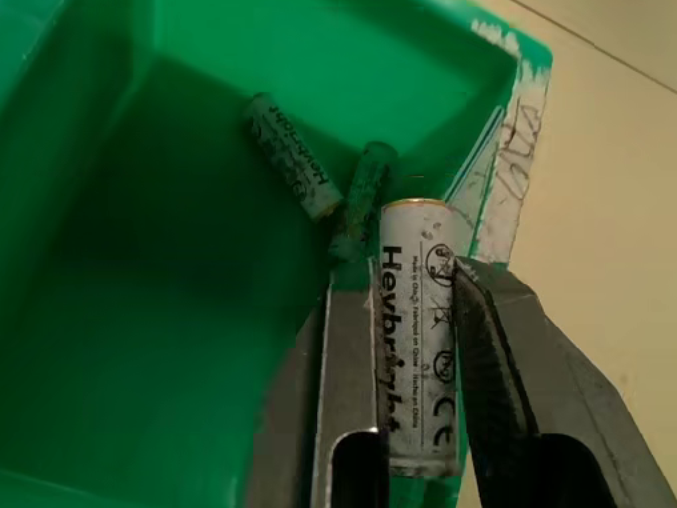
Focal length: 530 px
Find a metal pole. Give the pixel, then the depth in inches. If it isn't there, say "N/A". N/A
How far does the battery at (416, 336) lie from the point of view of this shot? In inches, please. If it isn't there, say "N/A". 4
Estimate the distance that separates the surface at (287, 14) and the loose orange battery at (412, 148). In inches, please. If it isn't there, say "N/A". N/A
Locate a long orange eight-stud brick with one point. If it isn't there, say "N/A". N/A
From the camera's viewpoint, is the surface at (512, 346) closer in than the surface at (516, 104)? yep
